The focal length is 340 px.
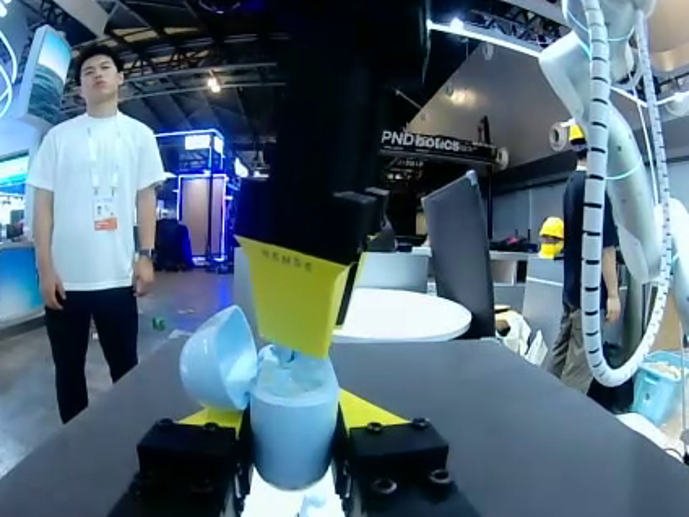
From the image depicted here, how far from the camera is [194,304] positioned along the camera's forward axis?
10.797 ft

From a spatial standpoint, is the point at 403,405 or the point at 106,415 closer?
the point at 106,415

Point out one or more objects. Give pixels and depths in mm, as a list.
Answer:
- light blue earbud case [293, 438]: 86 mm

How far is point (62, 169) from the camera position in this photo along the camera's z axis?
0.791 meters

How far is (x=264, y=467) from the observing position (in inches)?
3.49

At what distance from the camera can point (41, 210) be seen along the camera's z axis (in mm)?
760

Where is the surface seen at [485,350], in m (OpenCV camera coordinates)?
(0.281, 0.176, 0.619)

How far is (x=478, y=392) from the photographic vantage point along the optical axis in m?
0.437

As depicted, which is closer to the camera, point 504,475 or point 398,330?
point 504,475

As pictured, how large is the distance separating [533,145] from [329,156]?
177.89 inches

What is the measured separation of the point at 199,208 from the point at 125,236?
4.541 metres

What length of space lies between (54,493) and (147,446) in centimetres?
23.9

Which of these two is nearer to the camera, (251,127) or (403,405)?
(403,405)

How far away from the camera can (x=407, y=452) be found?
7.4cm

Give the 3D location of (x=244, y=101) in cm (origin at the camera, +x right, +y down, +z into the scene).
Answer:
(-177.9, -295.3, 572.5)

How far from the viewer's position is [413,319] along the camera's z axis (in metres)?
0.950

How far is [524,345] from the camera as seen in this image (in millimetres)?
1276

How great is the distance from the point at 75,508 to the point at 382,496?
0.843 feet
